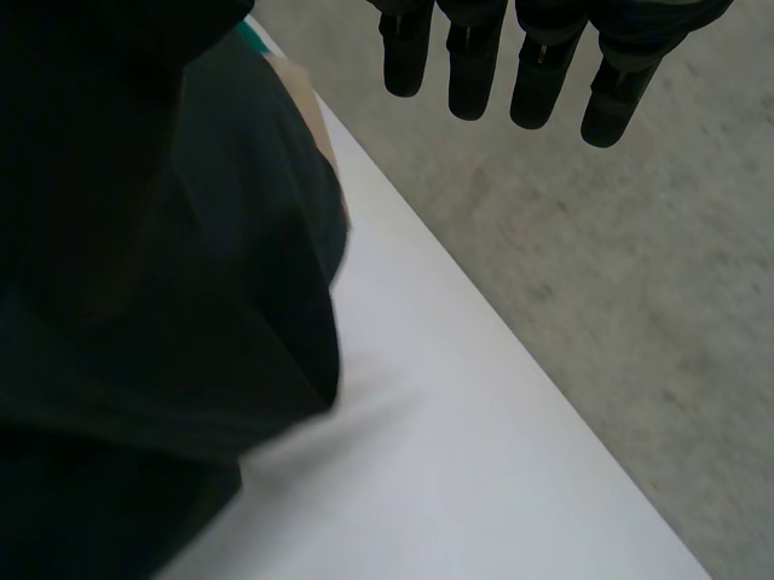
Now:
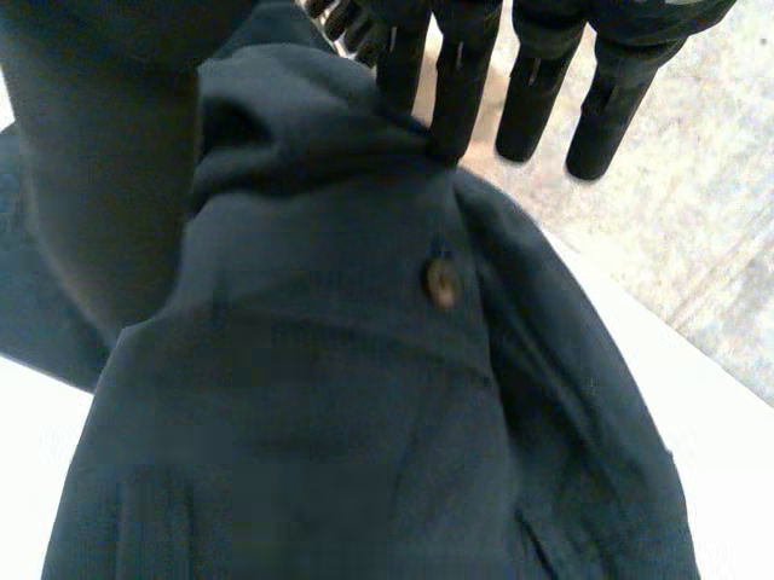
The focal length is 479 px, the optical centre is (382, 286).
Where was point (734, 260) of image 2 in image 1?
[471, 167]
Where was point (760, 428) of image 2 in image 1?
[453, 288]
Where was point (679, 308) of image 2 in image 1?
[430, 203]
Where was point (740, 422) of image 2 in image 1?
[440, 282]
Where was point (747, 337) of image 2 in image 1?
[469, 229]
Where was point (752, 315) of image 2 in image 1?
[475, 212]
